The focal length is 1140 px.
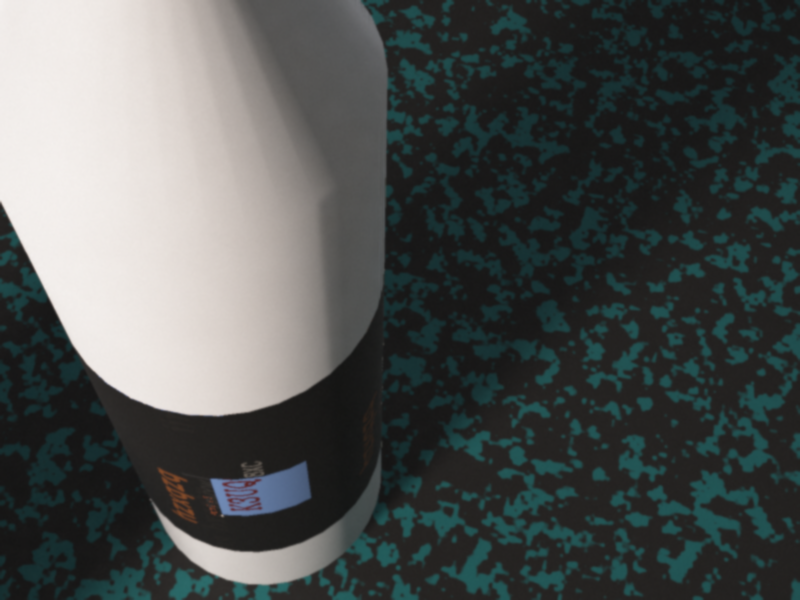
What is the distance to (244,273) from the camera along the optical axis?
23.1 cm

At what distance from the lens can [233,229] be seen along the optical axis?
8.63 inches

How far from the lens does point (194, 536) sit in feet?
1.264

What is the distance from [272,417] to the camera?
0.966 ft

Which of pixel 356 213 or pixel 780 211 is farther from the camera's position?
pixel 780 211

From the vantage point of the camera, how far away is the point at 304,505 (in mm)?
359

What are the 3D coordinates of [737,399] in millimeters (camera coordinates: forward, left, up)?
(463, -137, -40)

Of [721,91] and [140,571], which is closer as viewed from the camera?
[140,571]

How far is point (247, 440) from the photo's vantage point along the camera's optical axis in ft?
0.993

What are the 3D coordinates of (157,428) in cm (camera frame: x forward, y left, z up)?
(30.1, 6.4, -3.4)

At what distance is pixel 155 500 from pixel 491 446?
0.137 metres

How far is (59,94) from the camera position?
0.674ft

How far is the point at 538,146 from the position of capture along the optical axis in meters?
0.524

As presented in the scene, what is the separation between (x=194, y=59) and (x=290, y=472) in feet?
0.525

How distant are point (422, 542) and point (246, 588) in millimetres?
68

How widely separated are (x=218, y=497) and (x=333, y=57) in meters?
0.164

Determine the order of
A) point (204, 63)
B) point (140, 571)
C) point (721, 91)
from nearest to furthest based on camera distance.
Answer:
point (204, 63) → point (140, 571) → point (721, 91)

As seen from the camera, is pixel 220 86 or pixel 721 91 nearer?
pixel 220 86

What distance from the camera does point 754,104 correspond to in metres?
0.538

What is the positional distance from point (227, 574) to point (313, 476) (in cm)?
9.5

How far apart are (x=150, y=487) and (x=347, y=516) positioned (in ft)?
0.233

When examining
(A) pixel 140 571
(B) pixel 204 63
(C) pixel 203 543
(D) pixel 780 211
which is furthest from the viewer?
(D) pixel 780 211

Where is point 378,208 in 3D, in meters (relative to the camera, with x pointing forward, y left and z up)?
(0.263, 0.005, 0.021)
